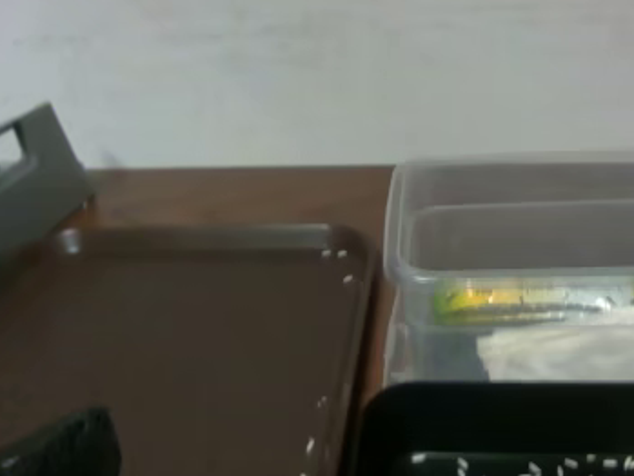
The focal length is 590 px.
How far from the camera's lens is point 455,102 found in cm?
56.8

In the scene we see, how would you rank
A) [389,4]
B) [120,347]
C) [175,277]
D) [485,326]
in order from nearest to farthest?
[485,326] → [120,347] → [175,277] → [389,4]

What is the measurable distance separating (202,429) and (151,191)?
348 millimetres

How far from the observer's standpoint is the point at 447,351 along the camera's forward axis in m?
0.330

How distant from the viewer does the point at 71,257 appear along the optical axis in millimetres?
520

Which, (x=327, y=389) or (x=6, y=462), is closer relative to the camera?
(x=6, y=462)

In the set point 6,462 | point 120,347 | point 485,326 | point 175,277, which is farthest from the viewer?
point 175,277

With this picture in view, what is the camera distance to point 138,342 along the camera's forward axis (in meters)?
0.405

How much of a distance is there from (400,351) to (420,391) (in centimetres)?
7.4

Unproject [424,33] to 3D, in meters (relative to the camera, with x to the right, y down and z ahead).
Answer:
(0.101, -0.191, 0.544)

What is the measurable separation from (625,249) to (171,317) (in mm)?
311

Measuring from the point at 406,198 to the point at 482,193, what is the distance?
58 millimetres

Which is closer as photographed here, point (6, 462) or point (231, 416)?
point (6, 462)

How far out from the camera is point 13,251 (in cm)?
52.7

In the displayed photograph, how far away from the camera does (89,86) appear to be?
0.650 metres

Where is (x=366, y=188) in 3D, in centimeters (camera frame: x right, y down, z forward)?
(4.9, -4.8, 57.3)

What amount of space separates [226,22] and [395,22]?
16.3 centimetres

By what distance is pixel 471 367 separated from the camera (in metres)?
0.314

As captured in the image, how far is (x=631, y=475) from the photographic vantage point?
260 mm

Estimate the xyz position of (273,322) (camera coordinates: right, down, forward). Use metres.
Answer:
(-0.028, 0.057, 0.405)

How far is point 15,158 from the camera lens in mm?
561

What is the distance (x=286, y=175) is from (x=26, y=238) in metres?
0.239

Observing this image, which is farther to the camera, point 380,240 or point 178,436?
point 380,240
